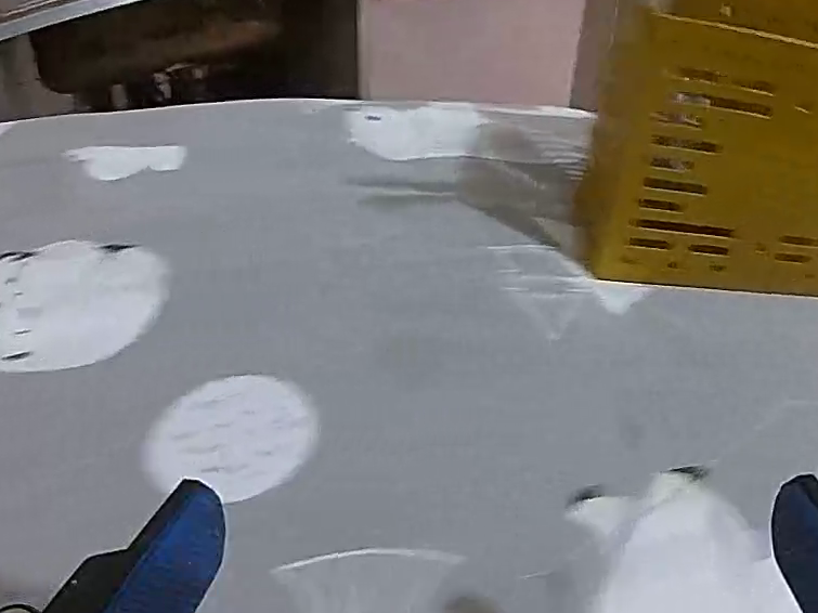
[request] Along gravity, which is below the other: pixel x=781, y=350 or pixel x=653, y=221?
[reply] pixel x=781, y=350
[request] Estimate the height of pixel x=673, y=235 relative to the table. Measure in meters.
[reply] 0.023 metres
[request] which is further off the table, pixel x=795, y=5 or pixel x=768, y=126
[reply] pixel x=795, y=5
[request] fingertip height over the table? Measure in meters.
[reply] 0.076 metres
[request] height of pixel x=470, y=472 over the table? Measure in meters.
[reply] 0.000 metres
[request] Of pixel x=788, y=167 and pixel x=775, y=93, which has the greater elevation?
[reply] pixel x=775, y=93
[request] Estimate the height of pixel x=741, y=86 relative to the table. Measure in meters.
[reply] 0.098 metres
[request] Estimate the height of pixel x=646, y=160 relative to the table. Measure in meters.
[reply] 0.059 metres
